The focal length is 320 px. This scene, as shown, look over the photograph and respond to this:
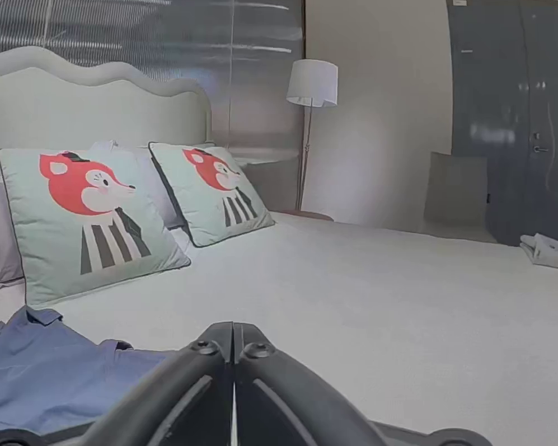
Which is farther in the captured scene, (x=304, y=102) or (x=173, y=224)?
(x=304, y=102)

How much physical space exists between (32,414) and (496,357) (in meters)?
0.679

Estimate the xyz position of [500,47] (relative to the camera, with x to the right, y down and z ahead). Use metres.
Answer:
(1.967, -1.415, 2.041)

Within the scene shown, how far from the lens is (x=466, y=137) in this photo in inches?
93.02

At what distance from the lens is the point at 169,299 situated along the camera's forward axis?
62.6 centimetres

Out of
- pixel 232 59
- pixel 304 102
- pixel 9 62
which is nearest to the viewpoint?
pixel 9 62

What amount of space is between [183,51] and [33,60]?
853mm

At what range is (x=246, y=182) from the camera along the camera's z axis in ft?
4.079

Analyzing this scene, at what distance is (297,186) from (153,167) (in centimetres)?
198.8

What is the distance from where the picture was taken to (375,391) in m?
0.397

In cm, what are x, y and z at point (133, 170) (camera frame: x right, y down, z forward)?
(-40.3, -14.2, 81.2)

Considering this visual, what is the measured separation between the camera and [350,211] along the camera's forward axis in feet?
9.443

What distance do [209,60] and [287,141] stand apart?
1170 millimetres

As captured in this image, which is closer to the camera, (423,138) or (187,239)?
(187,239)

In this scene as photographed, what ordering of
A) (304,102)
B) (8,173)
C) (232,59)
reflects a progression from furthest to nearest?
(304,102)
(232,59)
(8,173)

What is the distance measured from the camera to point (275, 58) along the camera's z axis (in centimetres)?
235.4

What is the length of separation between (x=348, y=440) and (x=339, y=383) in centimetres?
40.7

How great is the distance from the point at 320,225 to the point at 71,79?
3.739 feet

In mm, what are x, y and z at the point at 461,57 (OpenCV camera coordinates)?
(1619, -1351, 2221)

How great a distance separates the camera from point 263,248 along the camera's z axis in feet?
3.259

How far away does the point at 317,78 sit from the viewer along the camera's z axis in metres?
2.065

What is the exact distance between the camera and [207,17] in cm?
157.5

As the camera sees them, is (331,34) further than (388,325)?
Yes
